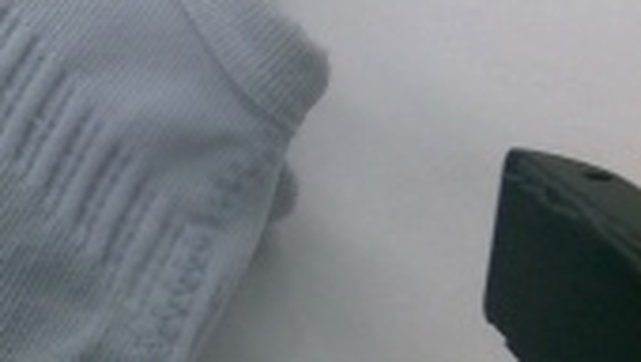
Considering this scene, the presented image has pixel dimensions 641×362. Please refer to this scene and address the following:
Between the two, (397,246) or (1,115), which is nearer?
(1,115)

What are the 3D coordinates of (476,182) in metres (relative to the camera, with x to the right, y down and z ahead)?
(0.033, 0.000, 0.190)

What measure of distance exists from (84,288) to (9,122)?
27 millimetres

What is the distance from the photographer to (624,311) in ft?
0.27

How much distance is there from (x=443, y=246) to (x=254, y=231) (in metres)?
0.06

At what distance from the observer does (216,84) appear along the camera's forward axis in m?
0.13

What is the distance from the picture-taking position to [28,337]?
0.368 feet

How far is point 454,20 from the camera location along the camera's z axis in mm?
221

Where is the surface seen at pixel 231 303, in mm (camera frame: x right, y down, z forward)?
(-18, 25, 166)

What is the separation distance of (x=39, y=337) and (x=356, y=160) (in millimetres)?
94

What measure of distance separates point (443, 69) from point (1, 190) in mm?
125

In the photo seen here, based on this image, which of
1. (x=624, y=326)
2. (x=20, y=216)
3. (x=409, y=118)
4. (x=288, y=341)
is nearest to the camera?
(x=624, y=326)

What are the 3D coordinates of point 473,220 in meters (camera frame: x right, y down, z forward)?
(0.031, 0.008, 0.183)

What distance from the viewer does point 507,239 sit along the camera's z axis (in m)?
0.10

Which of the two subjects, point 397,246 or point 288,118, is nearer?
point 288,118

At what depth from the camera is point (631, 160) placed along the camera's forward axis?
197mm

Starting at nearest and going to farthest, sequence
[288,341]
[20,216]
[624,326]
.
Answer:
[624,326] < [20,216] < [288,341]

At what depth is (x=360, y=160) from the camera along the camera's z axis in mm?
191

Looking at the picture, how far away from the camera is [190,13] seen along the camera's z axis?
13.0cm

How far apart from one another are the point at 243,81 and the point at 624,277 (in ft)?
0.21

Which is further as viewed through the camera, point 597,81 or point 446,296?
point 597,81

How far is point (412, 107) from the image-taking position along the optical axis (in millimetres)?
202
